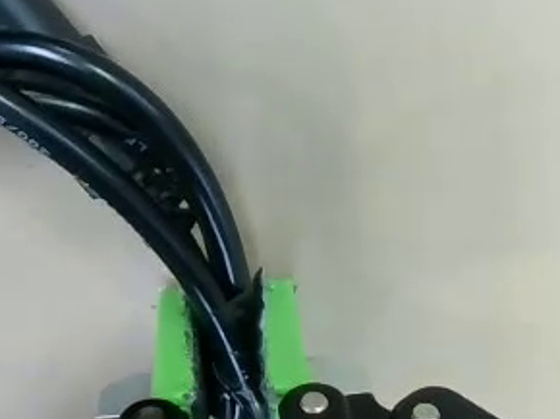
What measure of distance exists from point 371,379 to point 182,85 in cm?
9.1

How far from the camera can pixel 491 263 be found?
0.17m

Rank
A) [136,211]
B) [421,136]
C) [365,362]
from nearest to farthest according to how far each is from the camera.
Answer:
[136,211] → [421,136] → [365,362]

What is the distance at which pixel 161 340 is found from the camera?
12.9 cm

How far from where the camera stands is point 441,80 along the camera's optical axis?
0.486 ft

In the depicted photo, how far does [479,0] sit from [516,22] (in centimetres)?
1.0

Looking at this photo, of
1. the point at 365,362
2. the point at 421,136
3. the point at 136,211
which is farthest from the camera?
the point at 365,362

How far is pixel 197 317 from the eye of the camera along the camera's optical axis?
141mm

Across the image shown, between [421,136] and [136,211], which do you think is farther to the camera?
[421,136]

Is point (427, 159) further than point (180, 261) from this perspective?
Yes

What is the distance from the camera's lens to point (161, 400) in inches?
4.30

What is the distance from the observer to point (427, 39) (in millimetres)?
144

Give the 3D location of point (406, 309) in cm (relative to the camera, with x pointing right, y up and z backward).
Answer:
(3.2, -2.5, -17.2)

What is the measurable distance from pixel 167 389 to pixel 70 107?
5.6 cm

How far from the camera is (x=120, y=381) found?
17.0 cm

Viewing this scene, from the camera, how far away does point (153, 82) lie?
5.65 inches

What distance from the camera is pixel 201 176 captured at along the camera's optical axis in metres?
0.14

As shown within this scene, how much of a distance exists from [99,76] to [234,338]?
59 mm

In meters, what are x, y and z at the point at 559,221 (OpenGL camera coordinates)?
(0.069, -0.004, -0.165)

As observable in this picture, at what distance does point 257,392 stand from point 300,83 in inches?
2.61

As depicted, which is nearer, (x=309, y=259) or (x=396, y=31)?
(x=396, y=31)

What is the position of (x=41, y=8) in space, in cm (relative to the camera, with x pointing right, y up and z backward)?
(-4.7, 3.9, -12.9)

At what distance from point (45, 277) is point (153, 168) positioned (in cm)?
4.6
